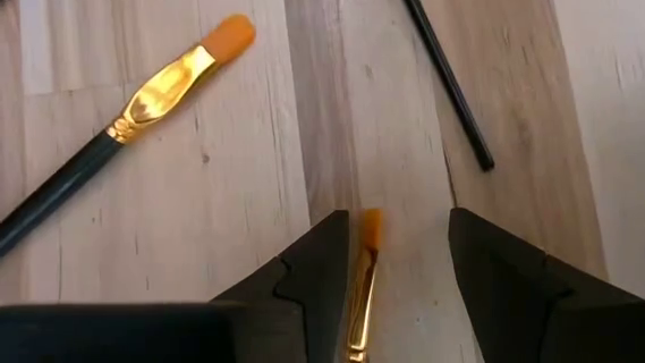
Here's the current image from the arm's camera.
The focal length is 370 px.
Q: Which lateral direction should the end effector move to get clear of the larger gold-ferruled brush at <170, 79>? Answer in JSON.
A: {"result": "right"}
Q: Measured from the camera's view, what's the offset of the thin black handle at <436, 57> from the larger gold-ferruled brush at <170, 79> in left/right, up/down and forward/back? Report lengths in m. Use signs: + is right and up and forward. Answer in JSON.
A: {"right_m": 0.085, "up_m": 0.008, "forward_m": 0.005}
